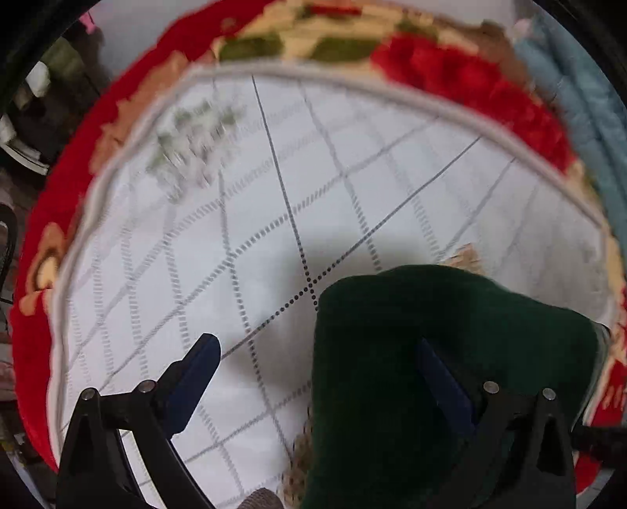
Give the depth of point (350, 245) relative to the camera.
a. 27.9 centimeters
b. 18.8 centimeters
b.
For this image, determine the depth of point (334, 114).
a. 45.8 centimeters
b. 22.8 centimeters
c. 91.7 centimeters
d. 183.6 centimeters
b.
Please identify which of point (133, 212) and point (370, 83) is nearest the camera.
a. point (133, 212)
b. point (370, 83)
a.
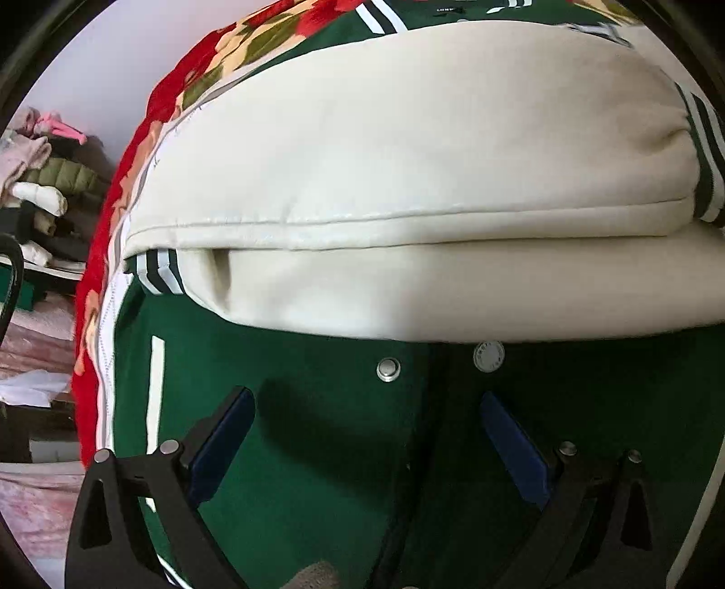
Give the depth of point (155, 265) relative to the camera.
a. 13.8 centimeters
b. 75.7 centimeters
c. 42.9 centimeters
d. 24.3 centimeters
a.
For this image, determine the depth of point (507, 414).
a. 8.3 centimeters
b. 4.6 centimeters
a.
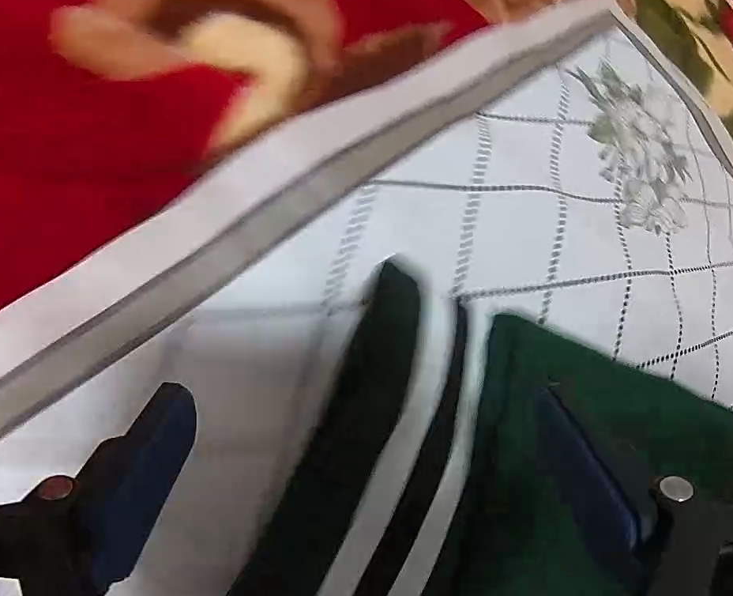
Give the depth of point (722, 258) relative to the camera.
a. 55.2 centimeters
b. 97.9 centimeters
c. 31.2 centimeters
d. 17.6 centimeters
c.
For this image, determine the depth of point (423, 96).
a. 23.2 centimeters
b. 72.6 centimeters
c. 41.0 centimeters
a.
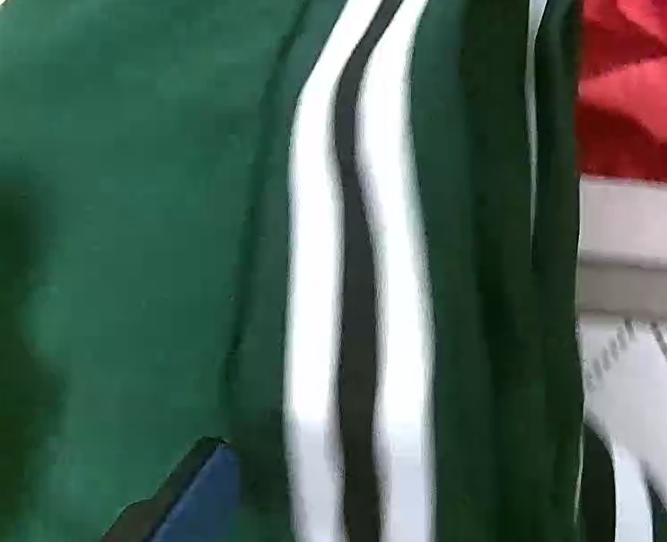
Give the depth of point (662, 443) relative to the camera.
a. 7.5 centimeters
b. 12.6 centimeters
a.
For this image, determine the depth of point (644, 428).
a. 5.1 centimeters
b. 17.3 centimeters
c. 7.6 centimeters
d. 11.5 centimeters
c.
